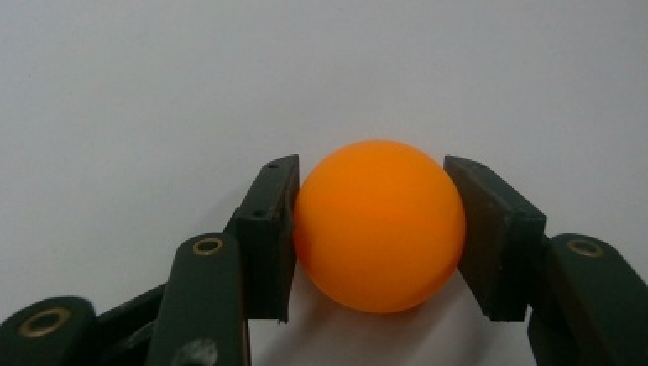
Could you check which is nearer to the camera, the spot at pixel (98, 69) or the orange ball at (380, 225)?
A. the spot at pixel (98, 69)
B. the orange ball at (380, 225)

B

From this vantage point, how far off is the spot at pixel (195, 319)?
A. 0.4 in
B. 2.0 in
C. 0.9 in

B

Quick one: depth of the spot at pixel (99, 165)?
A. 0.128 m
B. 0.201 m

A

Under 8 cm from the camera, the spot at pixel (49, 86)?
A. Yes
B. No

B

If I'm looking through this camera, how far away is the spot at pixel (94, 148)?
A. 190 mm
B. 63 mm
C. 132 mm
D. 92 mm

C

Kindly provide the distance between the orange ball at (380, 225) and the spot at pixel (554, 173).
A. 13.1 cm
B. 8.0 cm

B

